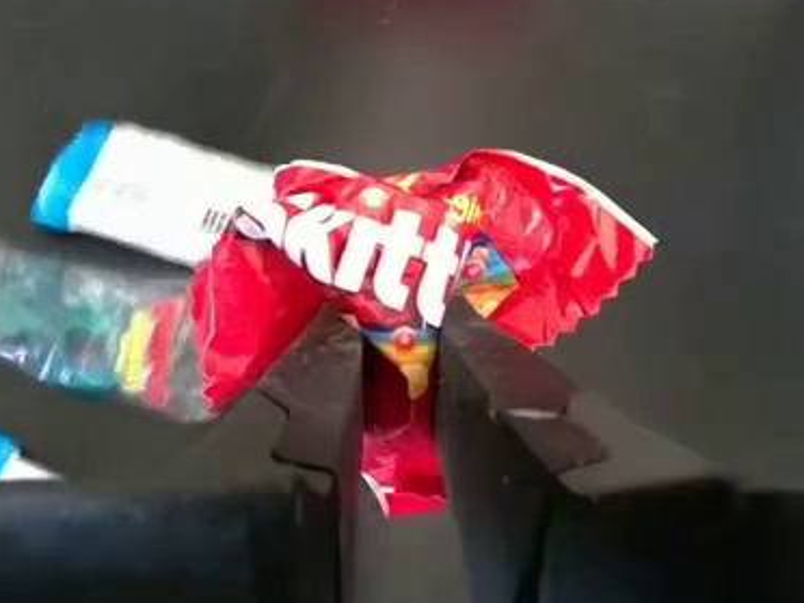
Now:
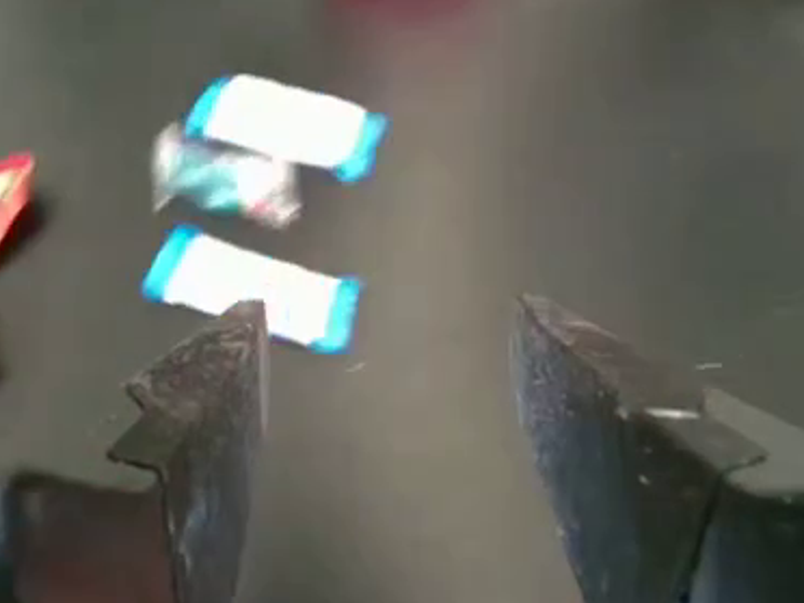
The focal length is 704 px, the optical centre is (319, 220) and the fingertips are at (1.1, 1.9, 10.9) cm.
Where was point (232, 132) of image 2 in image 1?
[115, 223]
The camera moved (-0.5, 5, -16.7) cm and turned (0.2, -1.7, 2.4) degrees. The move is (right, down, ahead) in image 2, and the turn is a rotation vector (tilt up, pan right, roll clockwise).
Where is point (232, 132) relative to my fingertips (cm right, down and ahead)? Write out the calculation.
Same point in image 1: (115, 223)
Lens distortion: small
Without the rotation = (115, 223) rotated by (-0.2, 1.7, -2.4) degrees = (138, 233)
Shift in y = 233 - 132 = 101 px
Pixels from centre = 233 - 220 = 13 px
Depth = (focal length * move down - pixels from centre * move ahead) / shift = (704 * 5 - 13 * (-16.7)) / 101 = (3520 - (-217.1)) / 101 = 3737.1 / 101 = 37.0 cm
Right of the camera = (x - centre x) * depth / focal length = (232 - 319) * 37.0 / 704 = -4.6 cm
Down from the camera = (y - centre y) * depth / focal length = (132 - 220) * 37.0 / 704 = -4.6 cm
Offset = (right, down, depth) - fingertips = (-4.6, -4.6, 37.0) - (1.1, 1.9, 10.9) = (-5.7, -6.5, 26.1) cm
Is that point where the fingertips would close? no
